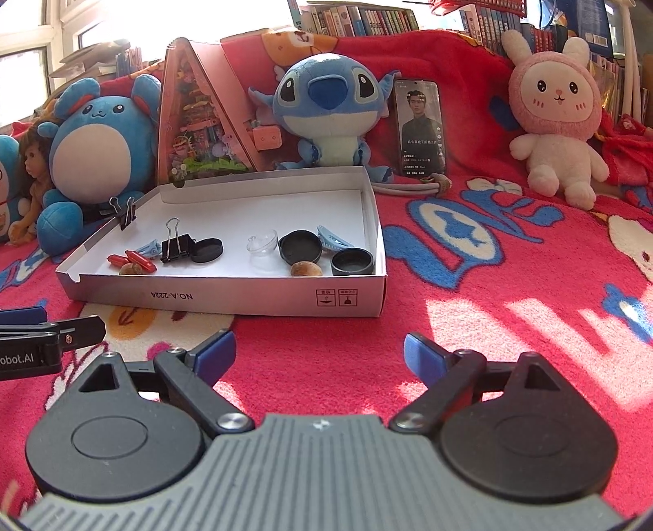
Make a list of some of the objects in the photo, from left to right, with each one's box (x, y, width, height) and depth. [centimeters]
1. blue plush toy: [37, 74, 124, 182], 33.8 cm
2. white cardboard box: [56, 167, 330, 150], 36.9 cm
3. black binder clip: [100, 196, 36, 34], 32.1 cm
4. blue plastic clip: [136, 240, 26, 19], 27.5 cm
5. black round cap: [190, 238, 34, 25], 28.2 cm
6. blue plush toy: [249, 54, 150, 129], 33.5 cm
7. black round cap: [279, 230, 44, 36], 26.6 cm
8. blue plastic clip: [317, 225, 36, 27], 26.1 cm
9. book: [322, 9, 16, 27], 41.4 cm
10. black round cap: [331, 248, 43, 28], 24.6 cm
11. book: [337, 5, 18, 32], 40.9 cm
12. book: [348, 6, 19, 30], 42.7 cm
13. smartphone: [393, 78, 53, 101], 42.1 cm

